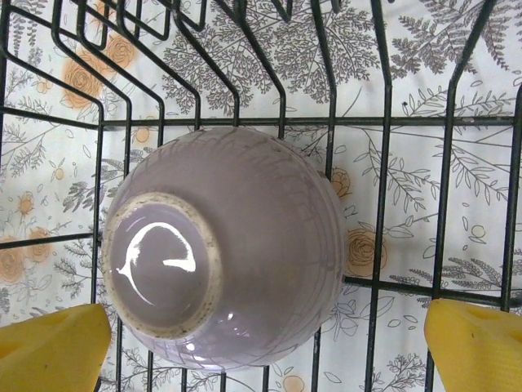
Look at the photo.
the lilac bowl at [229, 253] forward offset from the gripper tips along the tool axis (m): 0.007
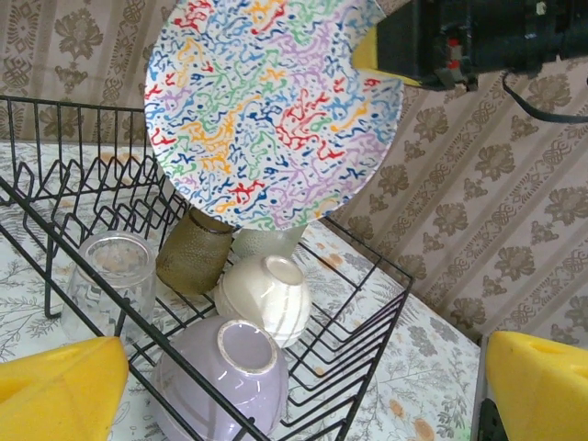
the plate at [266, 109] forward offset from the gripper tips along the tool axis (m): 0.285
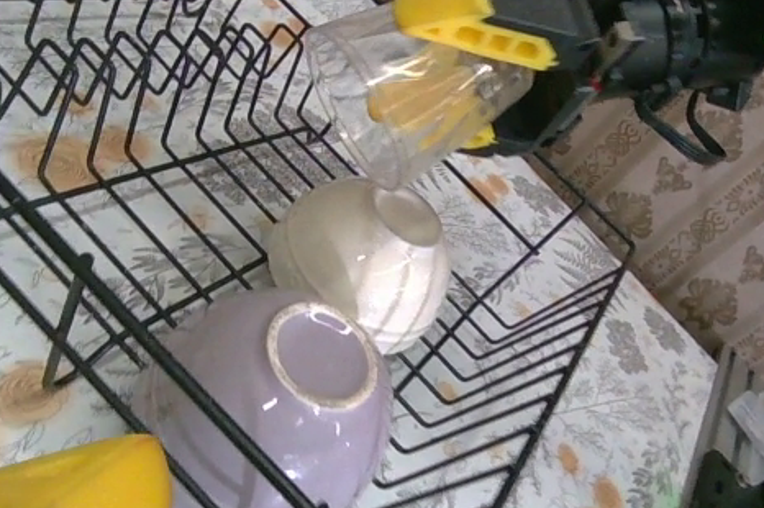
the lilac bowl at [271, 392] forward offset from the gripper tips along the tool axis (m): 0.123
